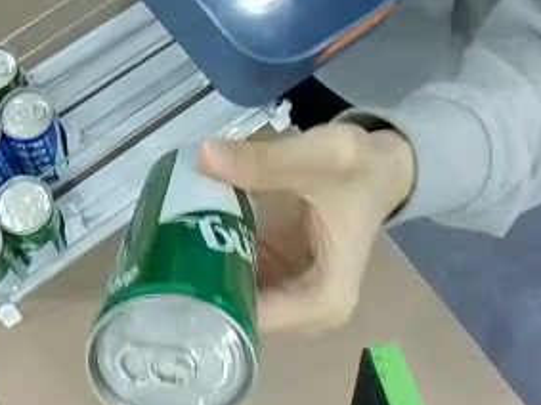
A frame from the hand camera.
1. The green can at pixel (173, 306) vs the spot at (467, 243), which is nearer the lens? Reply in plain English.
Depth-wise, of the green can at pixel (173, 306) and the spot at (467, 243), the nearer is the green can at pixel (173, 306).
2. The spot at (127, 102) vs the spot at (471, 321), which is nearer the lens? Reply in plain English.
Depth-wise, of the spot at (127, 102) and the spot at (471, 321), the nearer is the spot at (127, 102).
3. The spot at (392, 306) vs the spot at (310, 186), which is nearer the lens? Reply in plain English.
Depth-wise, of the spot at (392, 306) and the spot at (310, 186), the nearer is the spot at (310, 186).
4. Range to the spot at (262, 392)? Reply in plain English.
From the lens, the spot at (262, 392) is about 68.6 cm away.
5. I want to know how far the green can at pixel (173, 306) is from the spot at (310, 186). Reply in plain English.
The estimated distance from the spot at (310, 186) to the green can at pixel (173, 306) is 10.7 cm.
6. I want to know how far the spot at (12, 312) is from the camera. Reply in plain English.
The spot at (12, 312) is at a depth of 65.7 cm.
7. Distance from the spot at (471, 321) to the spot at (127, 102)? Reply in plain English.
In the real scene, the spot at (127, 102) and the spot at (471, 321) are separated by 123.5 cm, point to point.
